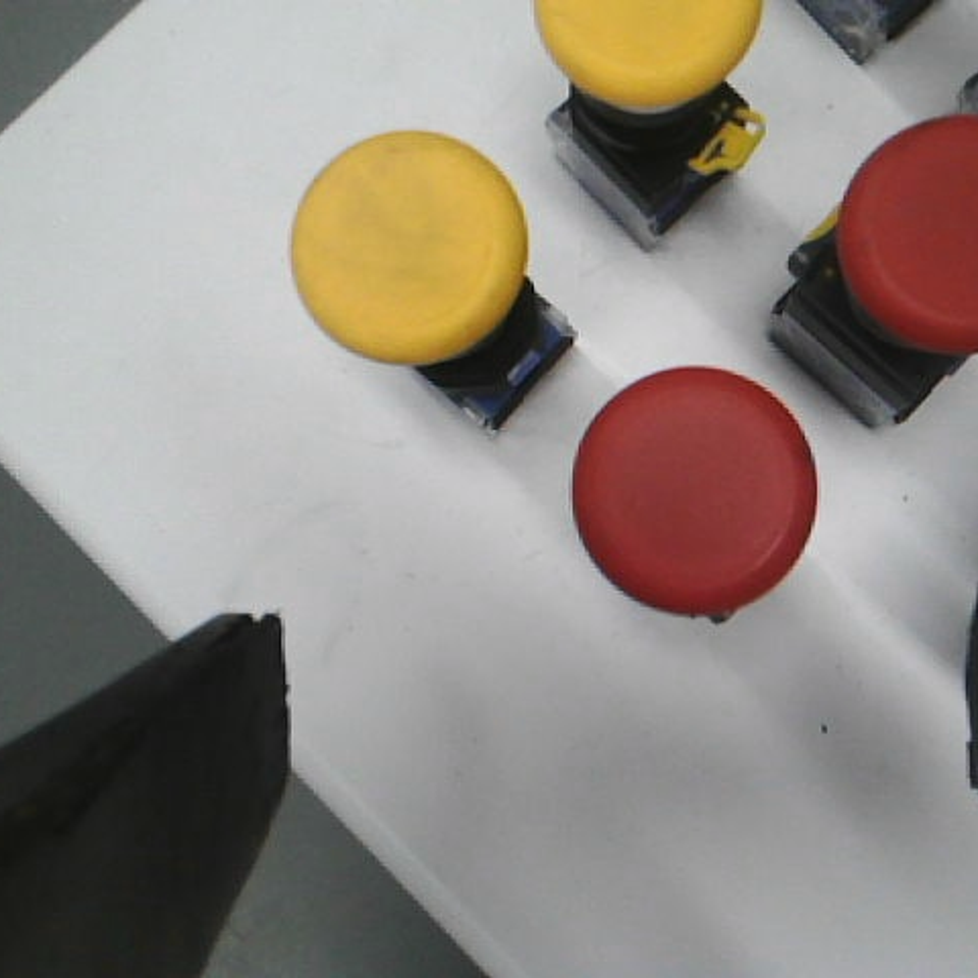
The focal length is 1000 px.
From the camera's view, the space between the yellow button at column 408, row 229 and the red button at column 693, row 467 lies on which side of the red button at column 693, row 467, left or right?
left
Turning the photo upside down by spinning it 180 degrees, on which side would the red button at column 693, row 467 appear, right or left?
left
